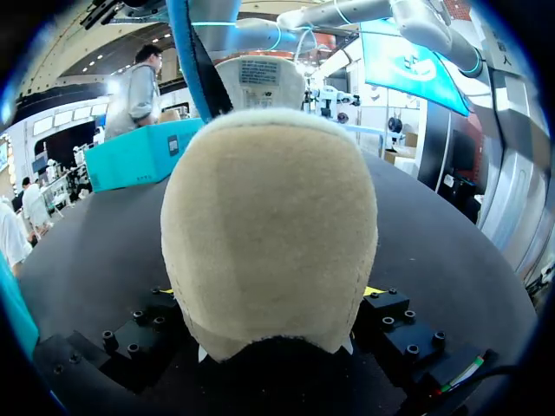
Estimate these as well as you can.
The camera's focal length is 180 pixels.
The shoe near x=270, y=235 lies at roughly 4.3 centimeters from the camera.
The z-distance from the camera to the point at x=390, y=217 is 22.2 centimeters.
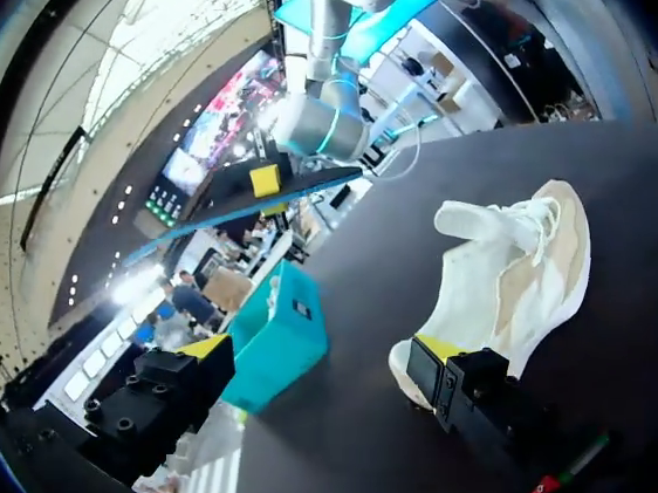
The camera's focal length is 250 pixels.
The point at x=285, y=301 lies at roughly 53.4 centimeters from the camera.
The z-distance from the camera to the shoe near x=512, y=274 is 14.5 centimeters.
